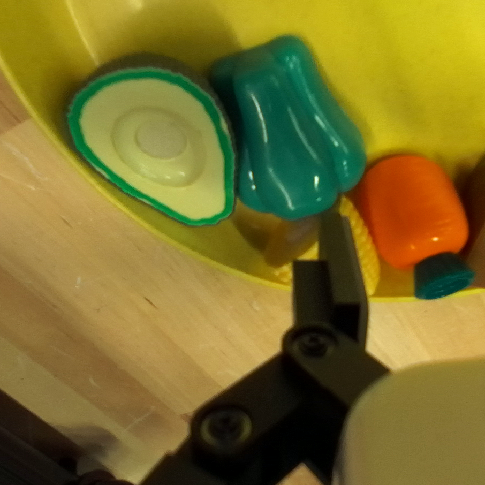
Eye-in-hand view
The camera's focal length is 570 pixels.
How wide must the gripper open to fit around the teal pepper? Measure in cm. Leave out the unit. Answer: 3.8
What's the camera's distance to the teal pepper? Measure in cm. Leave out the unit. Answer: 17.9
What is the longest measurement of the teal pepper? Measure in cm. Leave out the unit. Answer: 5.7
